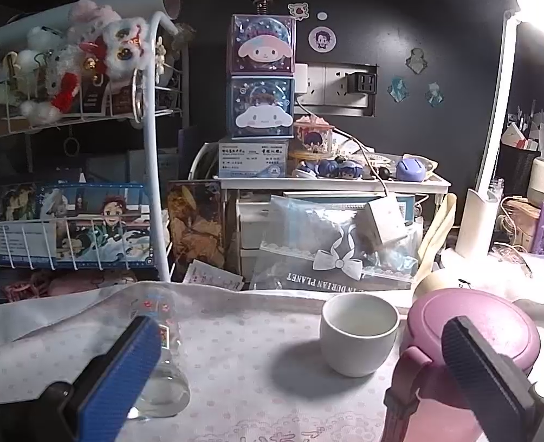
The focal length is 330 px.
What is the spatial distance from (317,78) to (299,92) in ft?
0.21

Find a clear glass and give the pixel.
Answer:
(164,377)

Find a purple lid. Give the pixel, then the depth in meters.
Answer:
(446, 394), 0.112 meters

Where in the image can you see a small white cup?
(360, 334)

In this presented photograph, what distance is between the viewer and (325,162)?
1.521 feet

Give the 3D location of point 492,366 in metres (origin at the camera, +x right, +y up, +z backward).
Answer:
(0.060, -0.041, -0.070)

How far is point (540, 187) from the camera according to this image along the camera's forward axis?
50.0 centimetres

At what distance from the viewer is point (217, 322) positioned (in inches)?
15.80

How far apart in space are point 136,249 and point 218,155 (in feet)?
0.57

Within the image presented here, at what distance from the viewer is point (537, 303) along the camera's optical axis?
331 millimetres

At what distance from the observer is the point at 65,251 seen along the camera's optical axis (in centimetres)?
37.1

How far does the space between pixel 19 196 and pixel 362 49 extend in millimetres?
627

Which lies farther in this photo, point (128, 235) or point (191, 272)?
point (191, 272)

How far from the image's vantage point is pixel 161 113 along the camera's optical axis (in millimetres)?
400

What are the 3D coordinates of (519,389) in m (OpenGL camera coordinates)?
(0.061, -0.043, -0.058)

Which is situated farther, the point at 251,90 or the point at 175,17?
the point at 251,90

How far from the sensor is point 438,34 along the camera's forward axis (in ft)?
1.75

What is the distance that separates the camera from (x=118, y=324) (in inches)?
14.92

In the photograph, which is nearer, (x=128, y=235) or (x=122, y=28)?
(x=122, y=28)

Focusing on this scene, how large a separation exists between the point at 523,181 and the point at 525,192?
0.03 metres
